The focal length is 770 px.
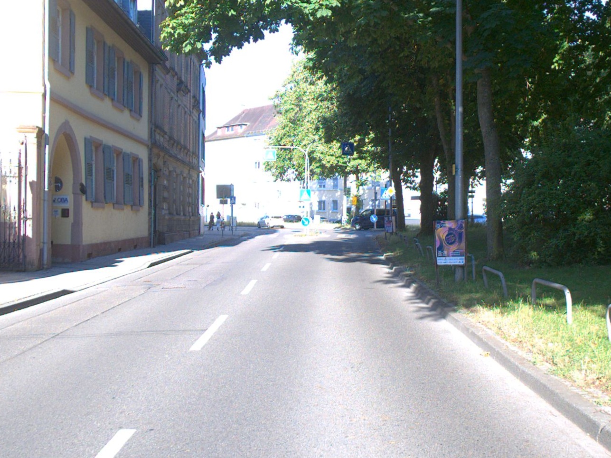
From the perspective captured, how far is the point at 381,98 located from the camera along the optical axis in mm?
40949

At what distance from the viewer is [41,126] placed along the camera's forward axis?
1989 cm

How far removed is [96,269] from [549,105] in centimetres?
1732

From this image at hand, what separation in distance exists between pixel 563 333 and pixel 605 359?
1.58 meters

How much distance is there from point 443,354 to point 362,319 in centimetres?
275

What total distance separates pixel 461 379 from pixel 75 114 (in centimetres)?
1871

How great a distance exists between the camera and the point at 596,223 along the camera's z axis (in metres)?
16.1

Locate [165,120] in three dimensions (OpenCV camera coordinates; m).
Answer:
(-6.75, -5.01, 37.30)

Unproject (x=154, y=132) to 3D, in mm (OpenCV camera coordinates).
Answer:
(-6675, -4102, 34264)

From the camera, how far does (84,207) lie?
24133 mm

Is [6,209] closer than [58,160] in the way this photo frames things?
Yes

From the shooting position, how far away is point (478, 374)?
7.34 m

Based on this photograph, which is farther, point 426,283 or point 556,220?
point 556,220

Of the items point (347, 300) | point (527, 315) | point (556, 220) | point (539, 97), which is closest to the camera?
point (527, 315)

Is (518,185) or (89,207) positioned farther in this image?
(89,207)

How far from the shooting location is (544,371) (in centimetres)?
691

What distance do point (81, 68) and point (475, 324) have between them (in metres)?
17.7

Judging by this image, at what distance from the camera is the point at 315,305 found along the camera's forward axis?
1256cm

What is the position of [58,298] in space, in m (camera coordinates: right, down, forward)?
(-4.60, 1.24, 14.53)

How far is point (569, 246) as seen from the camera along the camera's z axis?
1709cm

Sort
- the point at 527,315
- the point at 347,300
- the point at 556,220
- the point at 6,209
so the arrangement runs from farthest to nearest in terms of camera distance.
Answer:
1. the point at 6,209
2. the point at 556,220
3. the point at 347,300
4. the point at 527,315

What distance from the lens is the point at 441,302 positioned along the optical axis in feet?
40.3

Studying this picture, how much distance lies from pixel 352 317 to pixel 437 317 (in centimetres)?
126
